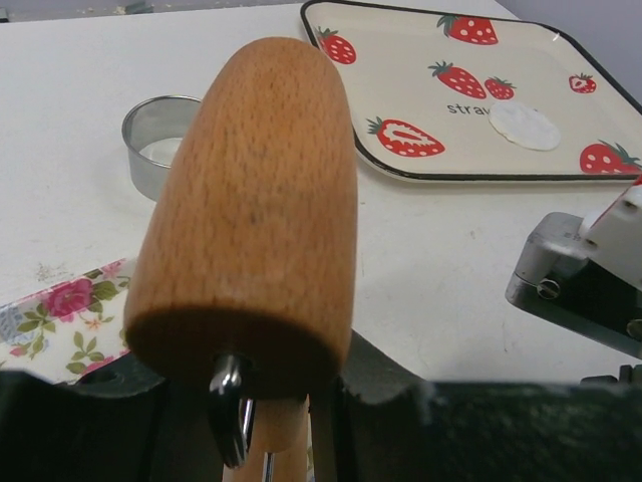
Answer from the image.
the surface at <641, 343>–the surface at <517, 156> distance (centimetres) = 32.0
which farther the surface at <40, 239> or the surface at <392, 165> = surface at <392, 165>
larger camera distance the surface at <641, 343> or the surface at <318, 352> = surface at <641, 343>
